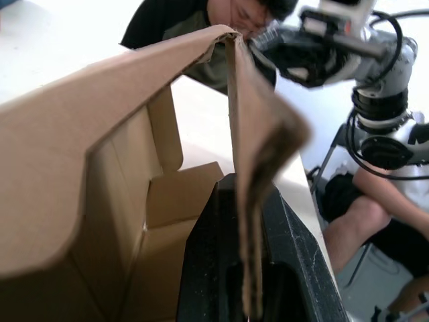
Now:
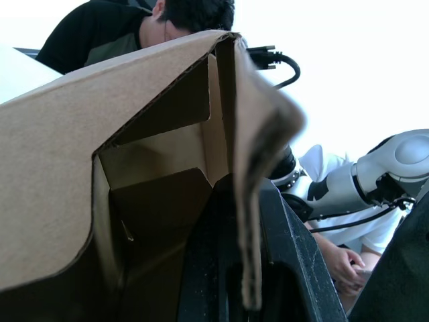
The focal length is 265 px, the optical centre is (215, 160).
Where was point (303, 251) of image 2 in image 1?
on the gripper
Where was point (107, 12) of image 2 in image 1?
out of view
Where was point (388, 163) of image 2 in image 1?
out of view
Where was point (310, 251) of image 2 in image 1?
on the gripper
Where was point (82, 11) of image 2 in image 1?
out of view
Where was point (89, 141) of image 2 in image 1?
on the gripper
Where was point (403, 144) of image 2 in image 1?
out of view
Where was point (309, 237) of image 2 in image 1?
on the gripper
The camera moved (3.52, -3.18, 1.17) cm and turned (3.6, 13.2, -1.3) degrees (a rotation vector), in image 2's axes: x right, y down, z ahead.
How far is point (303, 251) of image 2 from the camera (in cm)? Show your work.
Match in image 1: it moves with the camera, so can't triangulate
Depth ≈ 6.3 cm
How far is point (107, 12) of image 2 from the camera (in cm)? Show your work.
Match in image 1: out of view, so can't triangulate
Depth ≈ 86.2 cm
